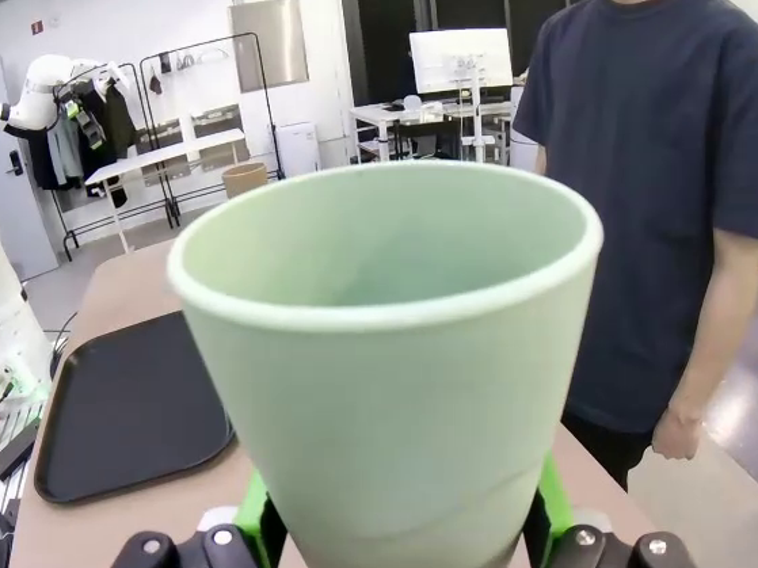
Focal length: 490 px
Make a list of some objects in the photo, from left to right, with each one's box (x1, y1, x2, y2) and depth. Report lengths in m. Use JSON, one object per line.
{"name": "black tray", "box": [35, 313, 235, 503], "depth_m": 0.557}
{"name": "black clothes rack", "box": [52, 62, 179, 262], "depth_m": 3.701}
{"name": "dark hanging jacket", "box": [75, 83, 127, 207], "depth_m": 3.237}
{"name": "white desk", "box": [85, 129, 245, 253], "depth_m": 2.898}
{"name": "brown waste basket", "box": [222, 161, 267, 198], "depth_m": 0.829}
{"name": "white cabinet", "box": [277, 123, 320, 178], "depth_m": 3.960}
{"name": "white desk", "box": [350, 102, 513, 161], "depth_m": 3.149}
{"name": "white cabinet", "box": [510, 85, 538, 172], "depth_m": 2.922}

